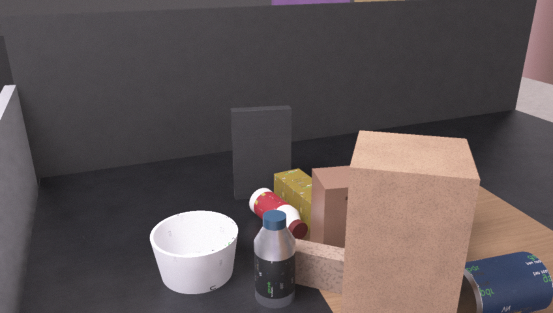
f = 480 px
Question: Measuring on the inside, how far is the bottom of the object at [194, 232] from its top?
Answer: ~6.4cm.

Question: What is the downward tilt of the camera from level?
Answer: ~23 deg.

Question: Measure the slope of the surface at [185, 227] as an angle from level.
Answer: ~82 deg.

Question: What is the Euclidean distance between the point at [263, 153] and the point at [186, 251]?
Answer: ~23.5cm.

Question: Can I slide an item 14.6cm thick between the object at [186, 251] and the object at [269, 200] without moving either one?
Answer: No.

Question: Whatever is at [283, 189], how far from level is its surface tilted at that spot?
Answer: ~90 deg.

